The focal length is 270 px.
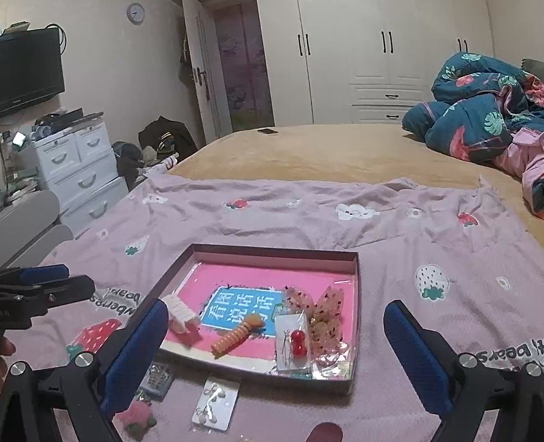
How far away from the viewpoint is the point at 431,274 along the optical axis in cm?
37.0

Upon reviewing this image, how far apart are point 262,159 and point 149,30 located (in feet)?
7.296

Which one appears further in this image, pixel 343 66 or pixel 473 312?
pixel 343 66

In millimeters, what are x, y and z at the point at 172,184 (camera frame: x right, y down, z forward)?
(-331, -123, 860)

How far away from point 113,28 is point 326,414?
105.89 inches

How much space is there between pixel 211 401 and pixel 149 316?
22.4cm

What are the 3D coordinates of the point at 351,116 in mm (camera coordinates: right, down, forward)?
(768, -1021, 2436)

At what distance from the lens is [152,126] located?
2203mm

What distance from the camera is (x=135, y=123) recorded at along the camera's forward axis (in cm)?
208.1

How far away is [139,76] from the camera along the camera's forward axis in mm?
2016

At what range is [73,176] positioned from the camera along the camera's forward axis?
3.982 ft

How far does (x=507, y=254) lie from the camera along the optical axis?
360 mm

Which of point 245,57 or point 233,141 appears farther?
point 245,57

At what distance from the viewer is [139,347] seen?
8.1 centimetres

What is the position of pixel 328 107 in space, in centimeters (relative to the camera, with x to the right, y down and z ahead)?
(54.4, -111.1, 245.2)

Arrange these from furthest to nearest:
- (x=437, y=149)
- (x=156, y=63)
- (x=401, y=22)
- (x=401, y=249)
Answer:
(x=156, y=63) → (x=401, y=22) → (x=437, y=149) → (x=401, y=249)

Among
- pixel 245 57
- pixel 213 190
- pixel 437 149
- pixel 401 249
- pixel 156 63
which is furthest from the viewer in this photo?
pixel 245 57

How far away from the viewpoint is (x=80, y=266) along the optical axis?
0.505 m

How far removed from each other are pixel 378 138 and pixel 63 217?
169.9cm

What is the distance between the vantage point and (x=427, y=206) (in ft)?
1.838

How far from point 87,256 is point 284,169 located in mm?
666

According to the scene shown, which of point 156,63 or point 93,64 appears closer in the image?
point 93,64

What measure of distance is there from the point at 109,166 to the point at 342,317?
1.665 meters
